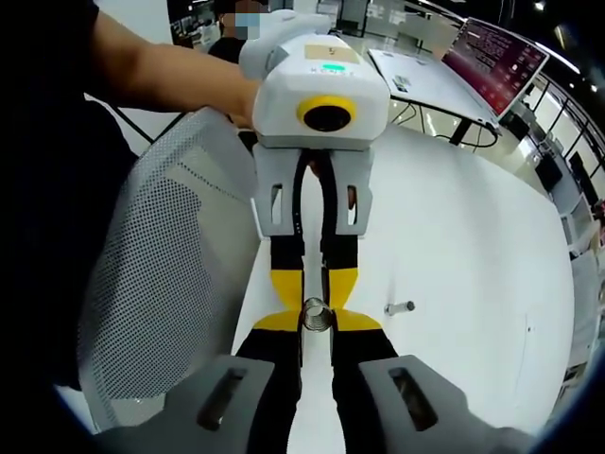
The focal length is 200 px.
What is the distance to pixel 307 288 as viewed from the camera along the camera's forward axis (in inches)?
9.69

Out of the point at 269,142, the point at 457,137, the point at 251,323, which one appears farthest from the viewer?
the point at 457,137

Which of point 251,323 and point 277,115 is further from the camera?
point 251,323

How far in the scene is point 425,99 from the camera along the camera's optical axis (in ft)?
0.845

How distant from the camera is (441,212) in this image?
309 millimetres

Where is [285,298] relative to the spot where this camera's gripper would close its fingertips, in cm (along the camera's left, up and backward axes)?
(2.1, 1.0, -0.5)

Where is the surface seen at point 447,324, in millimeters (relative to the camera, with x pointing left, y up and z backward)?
(-202, -148, -215)

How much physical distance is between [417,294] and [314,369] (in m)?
0.170

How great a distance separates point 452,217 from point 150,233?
1.481 feet

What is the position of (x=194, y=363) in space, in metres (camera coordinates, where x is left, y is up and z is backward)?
(0.153, -0.185, -0.183)

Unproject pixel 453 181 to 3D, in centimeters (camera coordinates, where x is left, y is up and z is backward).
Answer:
(-31.4, 9.4, -35.1)

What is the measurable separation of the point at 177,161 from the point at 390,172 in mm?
343

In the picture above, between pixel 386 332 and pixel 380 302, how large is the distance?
0.042 m

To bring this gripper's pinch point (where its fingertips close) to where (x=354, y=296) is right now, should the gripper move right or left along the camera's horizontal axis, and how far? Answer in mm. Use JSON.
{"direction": "right", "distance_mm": 52}

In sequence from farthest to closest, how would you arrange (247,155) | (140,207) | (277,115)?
(247,155)
(140,207)
(277,115)

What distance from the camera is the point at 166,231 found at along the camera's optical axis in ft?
0.568

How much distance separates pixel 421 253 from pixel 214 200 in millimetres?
301

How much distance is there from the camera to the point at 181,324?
183 mm

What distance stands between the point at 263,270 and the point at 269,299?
41 millimetres

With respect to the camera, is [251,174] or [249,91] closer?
[249,91]

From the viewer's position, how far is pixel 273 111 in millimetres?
83

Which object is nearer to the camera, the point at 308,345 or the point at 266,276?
the point at 308,345

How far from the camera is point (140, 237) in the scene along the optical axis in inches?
5.69

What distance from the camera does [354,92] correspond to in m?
0.069

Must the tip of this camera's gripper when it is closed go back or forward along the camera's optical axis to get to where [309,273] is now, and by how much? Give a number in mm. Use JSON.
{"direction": "forward", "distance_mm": 130}

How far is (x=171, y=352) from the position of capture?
0.158 meters

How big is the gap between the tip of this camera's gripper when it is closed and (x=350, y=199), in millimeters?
84
